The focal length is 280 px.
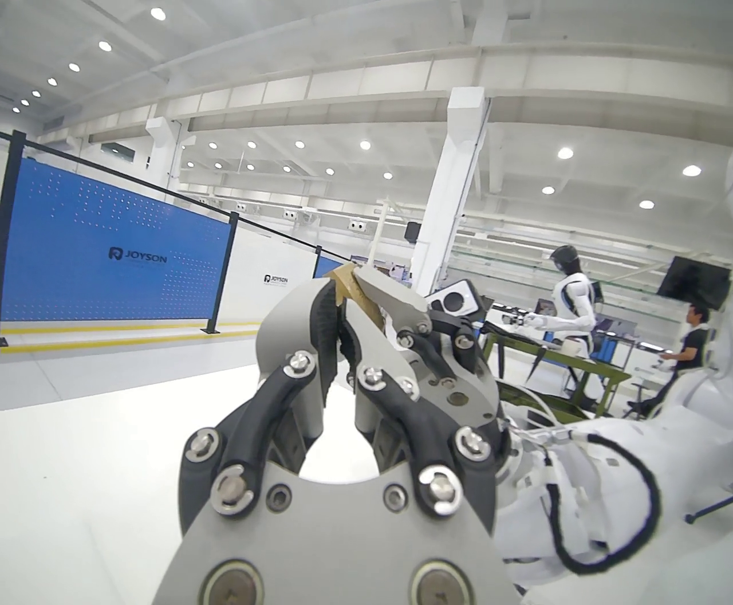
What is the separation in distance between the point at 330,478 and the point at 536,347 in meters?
1.583

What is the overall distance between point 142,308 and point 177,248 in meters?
0.530

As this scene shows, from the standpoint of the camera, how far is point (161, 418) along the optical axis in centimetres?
42.0

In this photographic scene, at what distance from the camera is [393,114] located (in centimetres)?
695.3

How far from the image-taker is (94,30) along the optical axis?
5.564 meters

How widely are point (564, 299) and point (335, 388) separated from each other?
8.119 ft

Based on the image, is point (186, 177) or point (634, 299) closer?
point (634, 299)

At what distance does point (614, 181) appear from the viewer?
6.071 metres

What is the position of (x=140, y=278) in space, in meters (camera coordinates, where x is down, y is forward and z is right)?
(-0.200, 1.973, -1.528)

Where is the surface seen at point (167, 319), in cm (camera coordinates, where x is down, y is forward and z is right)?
(11.3, 223.7, -149.3)

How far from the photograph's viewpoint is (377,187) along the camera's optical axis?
8.398 metres

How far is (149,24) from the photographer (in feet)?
19.142

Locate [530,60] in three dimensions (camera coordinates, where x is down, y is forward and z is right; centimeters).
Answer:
(-471.0, 484.3, 352.8)

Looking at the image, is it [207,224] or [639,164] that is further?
[639,164]

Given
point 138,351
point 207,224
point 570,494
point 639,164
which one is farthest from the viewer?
point 639,164

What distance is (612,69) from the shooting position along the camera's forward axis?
4324 millimetres

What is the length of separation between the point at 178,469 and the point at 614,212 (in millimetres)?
9667

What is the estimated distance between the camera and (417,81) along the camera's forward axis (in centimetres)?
607.0

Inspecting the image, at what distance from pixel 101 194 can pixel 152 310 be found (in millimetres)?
885

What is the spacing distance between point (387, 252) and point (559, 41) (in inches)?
222.88

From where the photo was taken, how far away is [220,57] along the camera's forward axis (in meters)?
7.257

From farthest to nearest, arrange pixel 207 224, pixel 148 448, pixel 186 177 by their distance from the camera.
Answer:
pixel 186 177 → pixel 207 224 → pixel 148 448

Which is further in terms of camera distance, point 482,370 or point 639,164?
point 639,164
